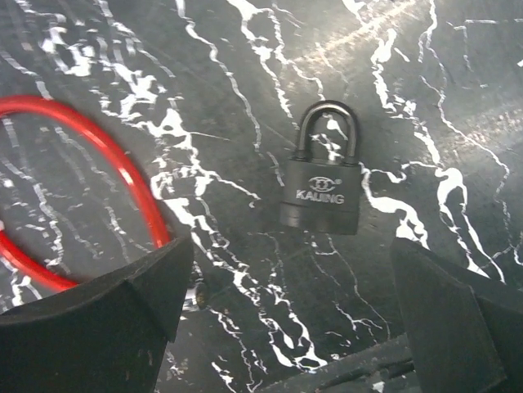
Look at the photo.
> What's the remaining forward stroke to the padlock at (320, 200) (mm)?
73
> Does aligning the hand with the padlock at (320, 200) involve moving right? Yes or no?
Yes
